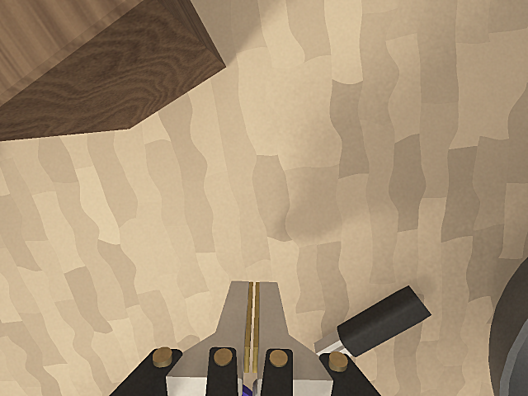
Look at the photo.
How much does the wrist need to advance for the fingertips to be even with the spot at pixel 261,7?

2.9 cm

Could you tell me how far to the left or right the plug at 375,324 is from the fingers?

Right 5.6 cm

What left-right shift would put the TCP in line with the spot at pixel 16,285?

Left 12.6 cm

